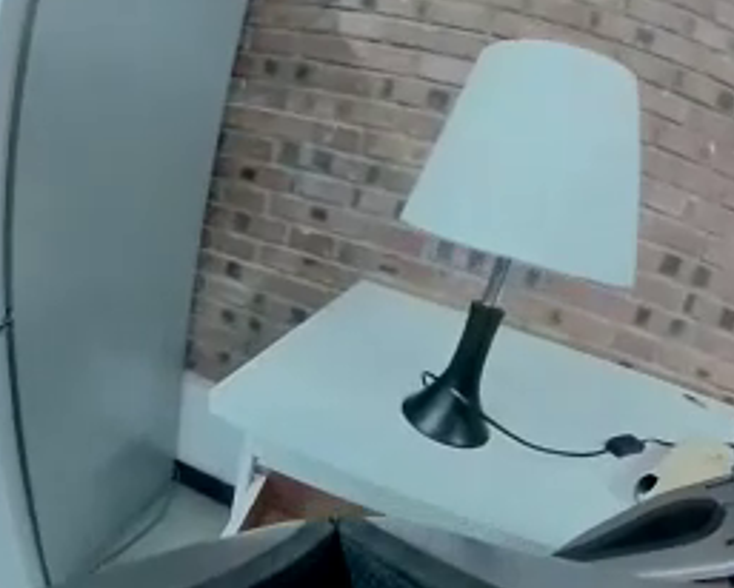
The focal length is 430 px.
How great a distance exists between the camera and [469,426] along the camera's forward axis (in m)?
0.430

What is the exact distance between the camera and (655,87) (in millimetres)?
754

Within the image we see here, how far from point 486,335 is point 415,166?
0.559m

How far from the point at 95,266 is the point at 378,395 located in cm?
51.4

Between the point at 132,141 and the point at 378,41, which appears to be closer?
the point at 132,141

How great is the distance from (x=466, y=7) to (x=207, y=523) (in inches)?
55.24

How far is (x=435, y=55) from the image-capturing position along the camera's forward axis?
0.831m

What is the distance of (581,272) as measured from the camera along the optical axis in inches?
11.81

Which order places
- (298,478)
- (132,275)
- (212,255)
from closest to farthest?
1. (298,478)
2. (132,275)
3. (212,255)

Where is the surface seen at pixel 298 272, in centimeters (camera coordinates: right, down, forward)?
(-15.8, -5.1, 99.2)

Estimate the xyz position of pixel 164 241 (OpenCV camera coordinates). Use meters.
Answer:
(-0.406, -0.111, 0.811)

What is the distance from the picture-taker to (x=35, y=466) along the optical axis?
585 millimetres

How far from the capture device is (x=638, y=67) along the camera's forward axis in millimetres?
753

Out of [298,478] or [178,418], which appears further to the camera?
[178,418]

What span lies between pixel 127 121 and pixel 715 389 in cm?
129.8

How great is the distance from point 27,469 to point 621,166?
2.960 ft

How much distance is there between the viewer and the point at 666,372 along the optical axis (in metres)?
0.864

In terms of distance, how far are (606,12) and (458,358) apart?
80.5 cm

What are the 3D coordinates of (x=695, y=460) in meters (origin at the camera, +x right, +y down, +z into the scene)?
(0.375, 0.182, 0.412)

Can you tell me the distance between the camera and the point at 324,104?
2.939 ft

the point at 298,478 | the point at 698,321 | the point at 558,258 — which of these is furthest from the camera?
the point at 698,321

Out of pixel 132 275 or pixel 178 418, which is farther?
pixel 178 418

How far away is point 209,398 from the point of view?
1.252ft
